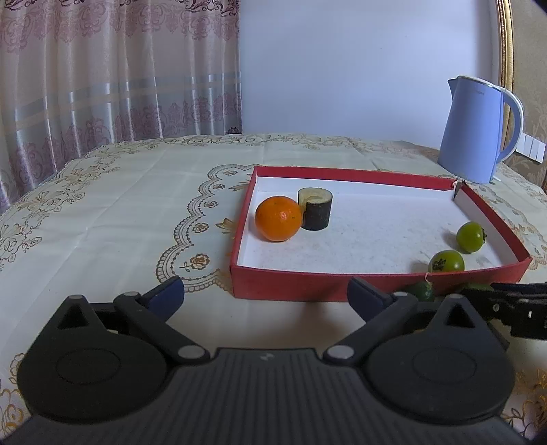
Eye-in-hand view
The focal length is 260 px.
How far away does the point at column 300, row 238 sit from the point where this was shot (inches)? It's 9.8in away.
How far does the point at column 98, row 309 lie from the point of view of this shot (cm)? Depth: 8.0cm.
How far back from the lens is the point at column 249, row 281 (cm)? 17.5cm.
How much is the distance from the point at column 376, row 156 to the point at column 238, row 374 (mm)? Somewhere around 536mm.
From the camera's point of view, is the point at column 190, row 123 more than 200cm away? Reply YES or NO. NO
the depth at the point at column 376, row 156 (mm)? Estimated at 500mm.
